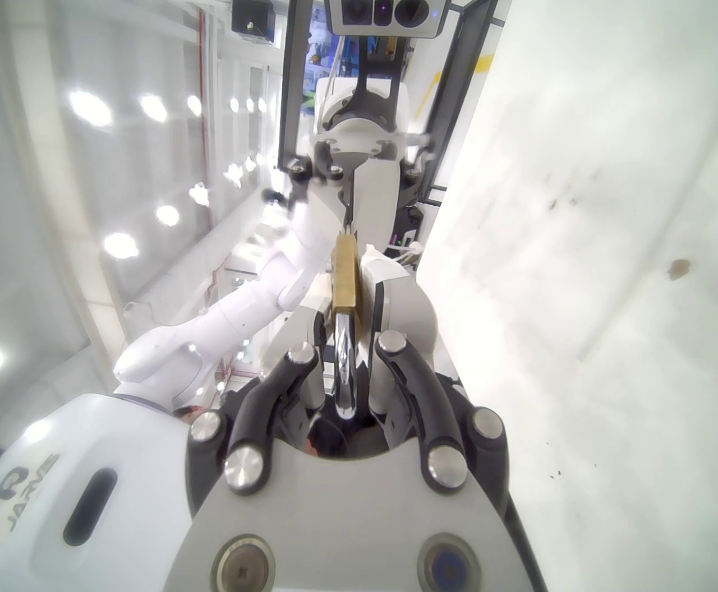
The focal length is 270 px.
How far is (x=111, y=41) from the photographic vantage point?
270.3 centimetres

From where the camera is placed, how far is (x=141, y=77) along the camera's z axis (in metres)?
3.191

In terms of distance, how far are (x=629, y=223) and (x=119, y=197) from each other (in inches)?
184.59

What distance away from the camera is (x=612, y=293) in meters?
0.193

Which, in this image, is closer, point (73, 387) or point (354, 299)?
point (354, 299)

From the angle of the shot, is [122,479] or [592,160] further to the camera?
[122,479]

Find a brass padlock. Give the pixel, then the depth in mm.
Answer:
[346, 274], 113 mm

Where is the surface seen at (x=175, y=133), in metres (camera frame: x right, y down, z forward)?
(-2.754, -2.292, 3.974)

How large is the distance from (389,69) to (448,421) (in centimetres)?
23.6

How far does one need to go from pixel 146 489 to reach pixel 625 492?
0.413m

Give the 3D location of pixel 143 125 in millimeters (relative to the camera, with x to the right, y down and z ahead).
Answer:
(-2836, -2116, 3417)

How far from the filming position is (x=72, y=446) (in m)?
0.249

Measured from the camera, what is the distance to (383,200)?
163 millimetres

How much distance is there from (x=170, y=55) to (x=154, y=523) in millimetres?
5295

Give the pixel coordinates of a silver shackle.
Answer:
[344,365]

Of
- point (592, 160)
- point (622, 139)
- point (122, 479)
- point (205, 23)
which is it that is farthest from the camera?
point (205, 23)

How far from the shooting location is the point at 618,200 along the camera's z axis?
0.196 metres

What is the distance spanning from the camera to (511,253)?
1.037ft

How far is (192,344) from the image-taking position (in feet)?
1.514
